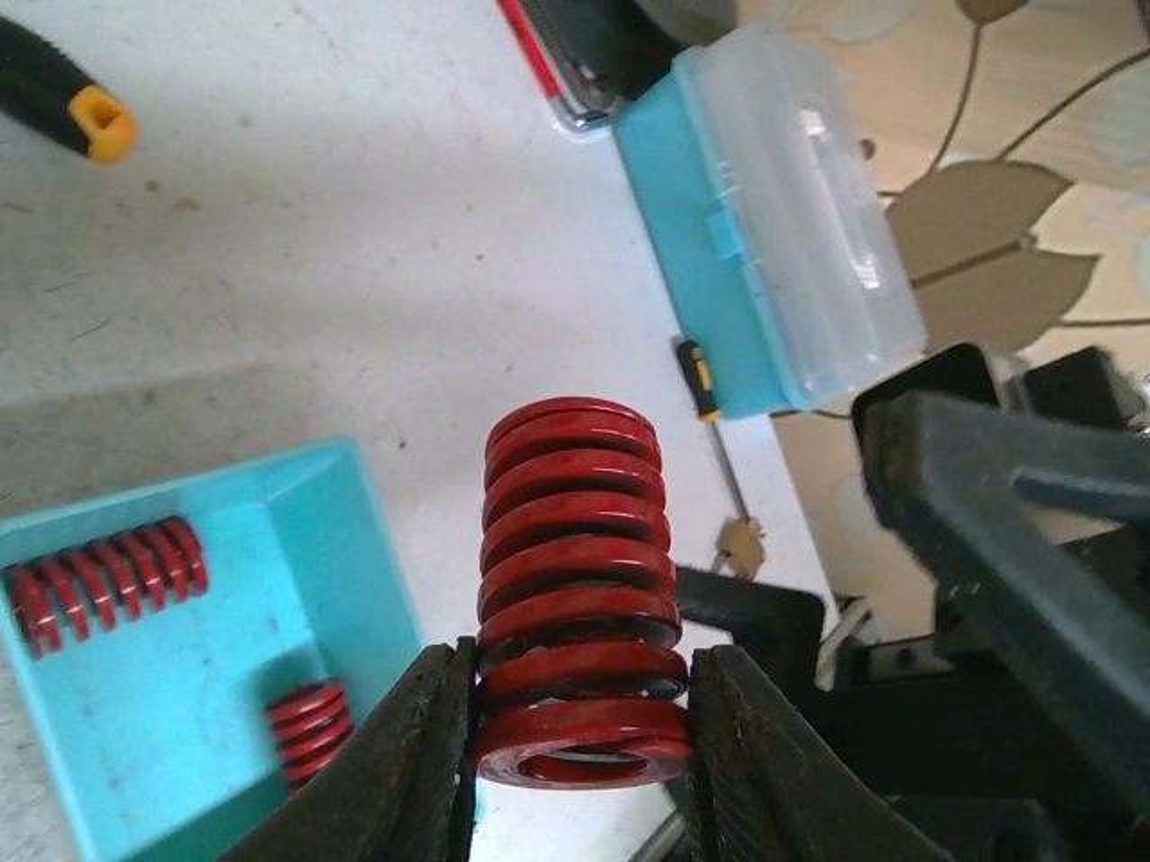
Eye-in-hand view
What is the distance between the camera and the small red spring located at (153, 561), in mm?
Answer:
It's 231 mm away.
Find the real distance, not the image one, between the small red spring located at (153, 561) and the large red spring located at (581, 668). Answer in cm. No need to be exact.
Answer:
That's roughly 20 cm.
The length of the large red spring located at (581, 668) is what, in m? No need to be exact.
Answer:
Looks like 0.06 m.
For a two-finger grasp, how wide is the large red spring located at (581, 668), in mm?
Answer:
I'd estimate 28 mm.
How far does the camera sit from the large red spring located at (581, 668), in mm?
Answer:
The depth is 86 mm.
